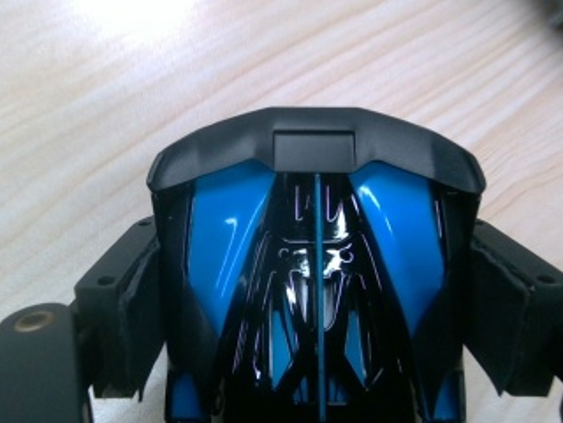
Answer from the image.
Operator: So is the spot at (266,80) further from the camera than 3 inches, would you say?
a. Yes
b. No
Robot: a
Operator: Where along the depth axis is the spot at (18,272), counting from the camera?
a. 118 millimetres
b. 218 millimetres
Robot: a
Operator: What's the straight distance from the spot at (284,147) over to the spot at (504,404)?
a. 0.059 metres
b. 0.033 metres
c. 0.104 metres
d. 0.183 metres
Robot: c
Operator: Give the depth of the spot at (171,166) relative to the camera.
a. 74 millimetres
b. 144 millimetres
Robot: a
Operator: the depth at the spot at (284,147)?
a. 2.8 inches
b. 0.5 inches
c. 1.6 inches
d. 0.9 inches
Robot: a
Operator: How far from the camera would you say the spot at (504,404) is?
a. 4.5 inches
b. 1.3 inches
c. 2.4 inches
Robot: a
